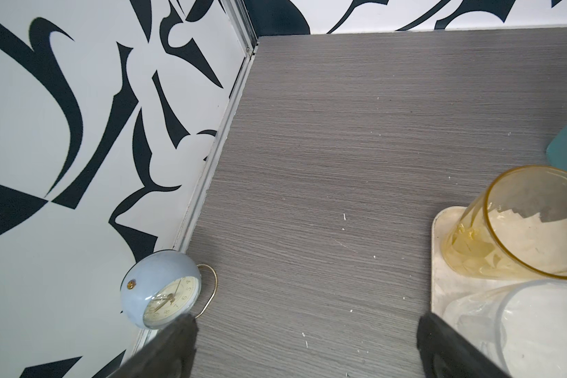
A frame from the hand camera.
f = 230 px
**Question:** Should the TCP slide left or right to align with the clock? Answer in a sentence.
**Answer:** Measured against the claw, the clock lies left.

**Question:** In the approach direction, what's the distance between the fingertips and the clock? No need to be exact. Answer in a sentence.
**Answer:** For the fingertips to be even with the clock, the arm must advance 0.13 m.

